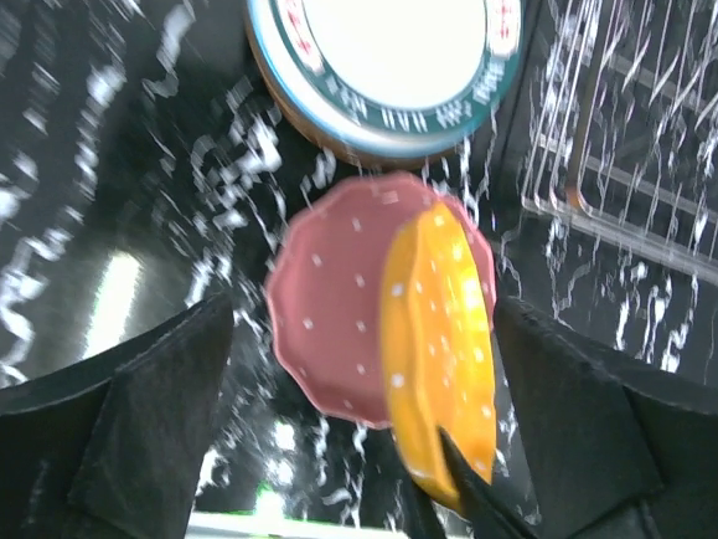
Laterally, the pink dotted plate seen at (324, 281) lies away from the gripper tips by 4cm left.
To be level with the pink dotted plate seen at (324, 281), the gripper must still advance 14cm.
